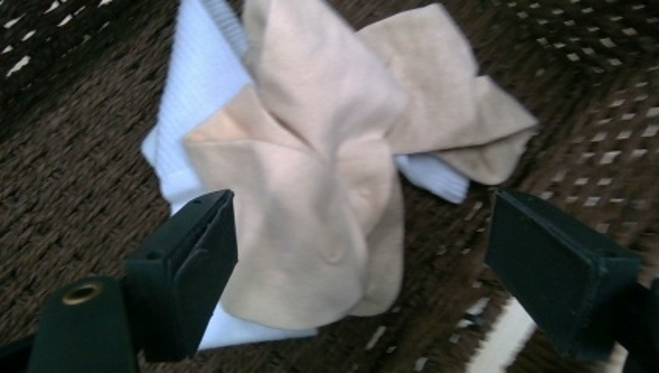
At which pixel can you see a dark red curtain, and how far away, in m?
Not visible
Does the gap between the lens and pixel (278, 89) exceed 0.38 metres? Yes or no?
No
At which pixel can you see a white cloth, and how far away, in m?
(195, 86), 0.169 metres
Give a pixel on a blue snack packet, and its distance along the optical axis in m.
No blue snack packet in view
